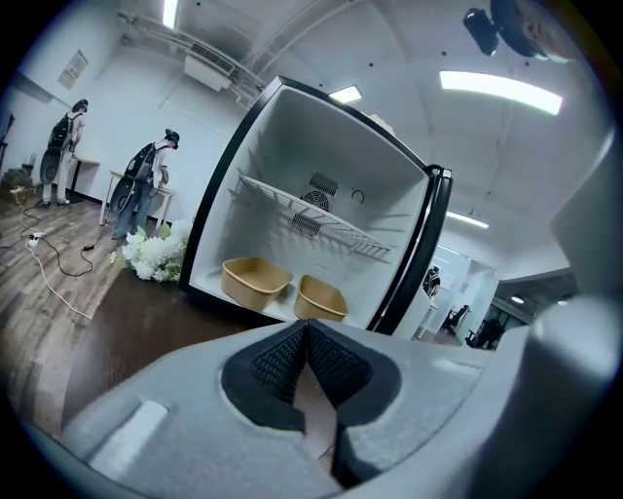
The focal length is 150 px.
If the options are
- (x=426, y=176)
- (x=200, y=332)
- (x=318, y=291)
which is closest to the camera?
(x=200, y=332)

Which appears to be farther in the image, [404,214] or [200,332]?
[404,214]

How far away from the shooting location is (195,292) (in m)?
0.228

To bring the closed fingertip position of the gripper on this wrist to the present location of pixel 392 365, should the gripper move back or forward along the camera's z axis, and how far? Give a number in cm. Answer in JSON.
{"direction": "back", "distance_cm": 6.5}

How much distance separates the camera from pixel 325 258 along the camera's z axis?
486mm

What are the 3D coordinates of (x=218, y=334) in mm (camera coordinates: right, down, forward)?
(-154, 151, 207)

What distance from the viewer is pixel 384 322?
280 millimetres

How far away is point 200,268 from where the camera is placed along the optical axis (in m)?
0.236

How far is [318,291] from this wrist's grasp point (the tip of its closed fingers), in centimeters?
31.8

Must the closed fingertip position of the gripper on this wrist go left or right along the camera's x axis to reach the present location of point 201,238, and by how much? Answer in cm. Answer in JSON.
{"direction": "left", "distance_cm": 18.9}

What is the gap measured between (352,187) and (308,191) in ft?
0.506

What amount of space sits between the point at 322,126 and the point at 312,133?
38mm

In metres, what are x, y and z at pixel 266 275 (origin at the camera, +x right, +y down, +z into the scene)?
(-0.110, 0.074, 0.372)

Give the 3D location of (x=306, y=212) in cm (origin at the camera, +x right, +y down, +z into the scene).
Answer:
(-0.5, -8.4, 35.5)

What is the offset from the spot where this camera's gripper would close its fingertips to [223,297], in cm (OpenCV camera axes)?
(-16.3, 4.0, 12.9)

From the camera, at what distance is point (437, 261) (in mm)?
3371

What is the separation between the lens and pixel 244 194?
1.025 feet

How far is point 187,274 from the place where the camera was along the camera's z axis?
0.221 m

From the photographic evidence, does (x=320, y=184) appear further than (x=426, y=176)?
Yes

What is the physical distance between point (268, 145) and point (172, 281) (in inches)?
14.90

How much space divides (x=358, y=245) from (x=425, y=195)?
0.239 metres

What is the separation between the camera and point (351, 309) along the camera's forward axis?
1.201ft

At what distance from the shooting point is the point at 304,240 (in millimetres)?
466

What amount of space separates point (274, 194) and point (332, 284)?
35.3cm

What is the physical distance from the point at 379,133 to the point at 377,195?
0.733 feet

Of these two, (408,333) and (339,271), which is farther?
(339,271)

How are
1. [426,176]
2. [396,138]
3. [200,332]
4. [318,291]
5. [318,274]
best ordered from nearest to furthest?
[200,332] < [396,138] < [426,176] < [318,291] < [318,274]
